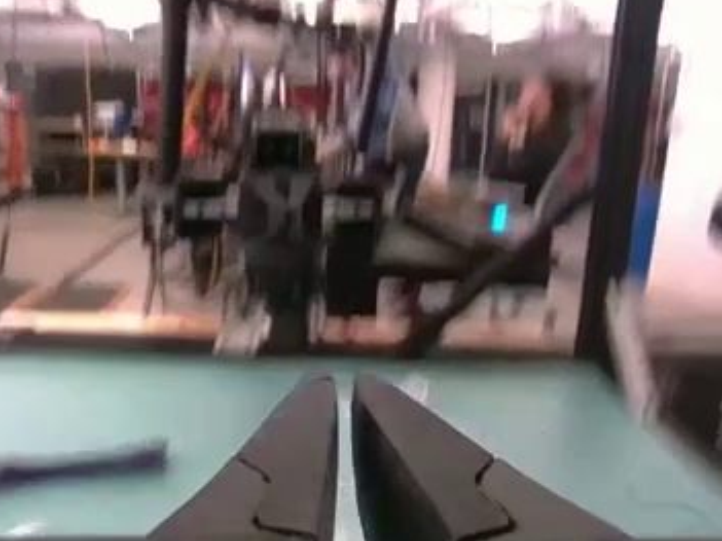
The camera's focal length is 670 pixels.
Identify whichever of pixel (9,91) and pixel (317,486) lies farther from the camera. pixel (9,91)
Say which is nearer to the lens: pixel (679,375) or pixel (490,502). pixel (490,502)
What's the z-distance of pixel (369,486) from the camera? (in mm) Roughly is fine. around 90 mm
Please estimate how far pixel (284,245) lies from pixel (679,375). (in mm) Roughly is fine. around 541 mm
